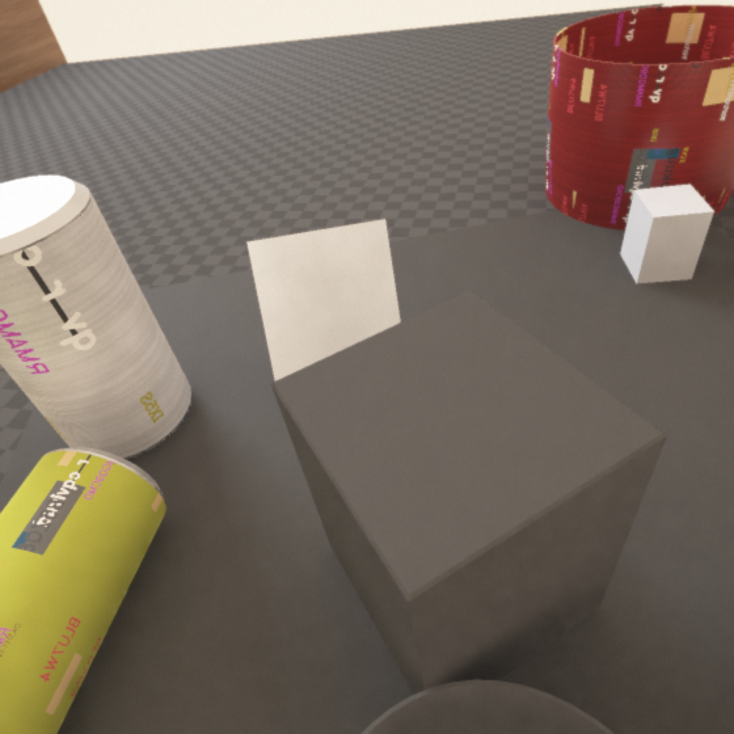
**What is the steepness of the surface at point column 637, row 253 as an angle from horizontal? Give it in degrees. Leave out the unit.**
89

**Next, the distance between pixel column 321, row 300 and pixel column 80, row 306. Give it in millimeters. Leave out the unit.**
105

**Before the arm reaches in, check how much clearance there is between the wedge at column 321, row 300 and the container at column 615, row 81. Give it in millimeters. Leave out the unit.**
163

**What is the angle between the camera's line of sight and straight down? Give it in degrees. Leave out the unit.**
47

